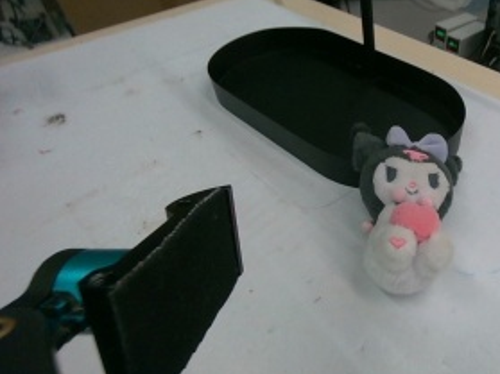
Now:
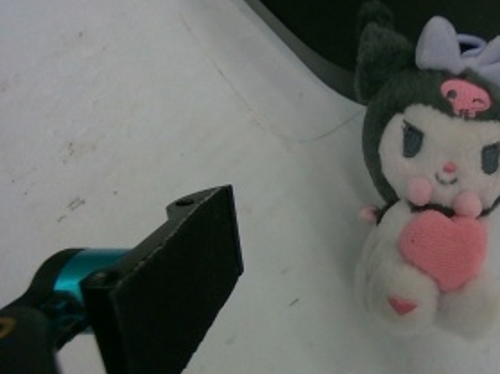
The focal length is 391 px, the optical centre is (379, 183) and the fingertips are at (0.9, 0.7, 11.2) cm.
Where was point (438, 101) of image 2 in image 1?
[402, 154]
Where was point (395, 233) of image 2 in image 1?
[387, 215]
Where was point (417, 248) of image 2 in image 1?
[401, 216]
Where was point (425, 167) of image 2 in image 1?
[399, 185]
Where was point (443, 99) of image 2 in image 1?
[405, 154]
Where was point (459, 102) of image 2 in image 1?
[413, 156]
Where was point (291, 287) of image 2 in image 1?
[314, 290]
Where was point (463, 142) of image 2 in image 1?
[418, 171]
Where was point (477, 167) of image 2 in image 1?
[427, 183]
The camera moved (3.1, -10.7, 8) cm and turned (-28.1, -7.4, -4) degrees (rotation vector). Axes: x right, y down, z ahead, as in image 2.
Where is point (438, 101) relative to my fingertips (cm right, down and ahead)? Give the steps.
Match in image 1: (402, 154)
Lens distortion: small
Corrected for the turn = (402, 154) rotated by (28.1, 7.4, 4) degrees = (473, -63)
Shift in y = -63 - 101 = -164 px
Pixels from centre = -63 - 183 = -246 px
Depth = (focal length × move down - pixels from centre × move ahead) / shift = (391 × (-10.7) - (-246) × 8) / (-164) = (-4183.7 - (-1968)) / (-164) = -2215.7 / (-164) = 13.5 cm
Right of the camera = (x - centre x) × depth / focal length = (438 - 379) × 13.5 / 391 = 2.0 cm
Down from the camera = (y - centre y) × depth / focal length = (101 - 183) × 13.5 / 391 = -2.8 cm
From the fingertips = (right, down, depth) - fingertips = (2.0, -2.8, 13.5) - (0.9, 0.7, 11.2) = (1.1, -3.5, 2.3) cm
Between the fingers? no
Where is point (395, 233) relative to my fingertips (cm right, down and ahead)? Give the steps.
Match in image 1: (387, 215)
Lens distortion: small
Corrected for the turn = (387, 215) rotated by (28.1, 7.4, 4) degrees = (447, 15)
Shift in y = 15 - 233 = -218 px
Pixels from centre = 15 - 183 = -168 px
Depth = (focal length × move down - pixels from centre × move ahead) / shift = (391 × (-10.7) - (-168) × 8) / (-218) = (-4183.7 - (-1344)) / (-218) = -2839.7 / (-218) = 13.0 cm
Right of the camera = (x - centre x) × depth / focal length = (395 - 379) × 13.0 / 391 = 0.5 cm
Down from the camera = (y - centre y) × depth / focal length = (233 - 183) × 13.0 / 391 = 1.7 cm
From the fingertips = (right, down, depth) - fingertips = (0.5, 1.7, 13.0) - (0.9, 0.7, 11.2) = (-0.4, 1.0, 1.8) cm
Between the fingers? maybe
